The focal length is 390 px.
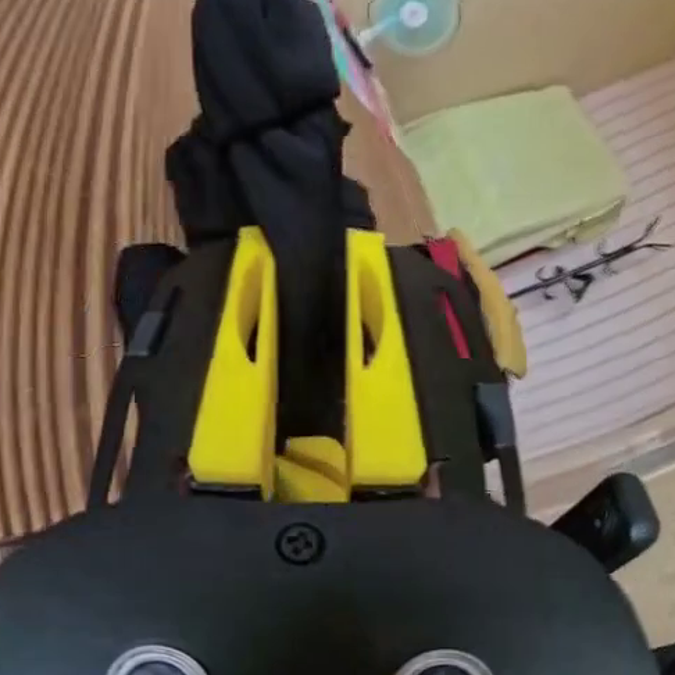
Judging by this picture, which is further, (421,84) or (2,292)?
(421,84)

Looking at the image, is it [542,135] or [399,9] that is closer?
[399,9]

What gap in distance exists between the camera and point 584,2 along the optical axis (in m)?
1.45

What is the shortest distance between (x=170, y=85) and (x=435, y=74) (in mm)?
2267

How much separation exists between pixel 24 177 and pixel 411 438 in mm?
220

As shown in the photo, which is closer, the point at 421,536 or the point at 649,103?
the point at 421,536

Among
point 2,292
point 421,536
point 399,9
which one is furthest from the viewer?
point 399,9

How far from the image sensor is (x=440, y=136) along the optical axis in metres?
2.28

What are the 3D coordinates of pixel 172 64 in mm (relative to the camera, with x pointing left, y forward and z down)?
(153, 278, -242)

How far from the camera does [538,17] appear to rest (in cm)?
156.4

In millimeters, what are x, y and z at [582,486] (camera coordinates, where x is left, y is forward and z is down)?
(-1280, 1829, 858)

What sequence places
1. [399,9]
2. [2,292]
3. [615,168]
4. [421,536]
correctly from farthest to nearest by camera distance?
1. [615,168]
2. [399,9]
3. [2,292]
4. [421,536]

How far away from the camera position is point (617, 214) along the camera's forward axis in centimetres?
219.4

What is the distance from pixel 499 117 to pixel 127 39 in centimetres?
262.4

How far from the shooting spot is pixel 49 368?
6.47 inches

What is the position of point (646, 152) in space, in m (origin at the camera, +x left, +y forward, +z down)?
(-2.371, 2.178, -1.223)

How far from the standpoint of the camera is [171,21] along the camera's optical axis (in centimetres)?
28.4

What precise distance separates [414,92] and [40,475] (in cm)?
255.0

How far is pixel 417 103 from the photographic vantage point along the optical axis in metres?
2.18

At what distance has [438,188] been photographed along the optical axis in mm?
2273

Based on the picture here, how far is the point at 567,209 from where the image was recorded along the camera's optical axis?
2084 mm

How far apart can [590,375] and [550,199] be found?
123.6 cm

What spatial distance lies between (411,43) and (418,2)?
18.6 cm
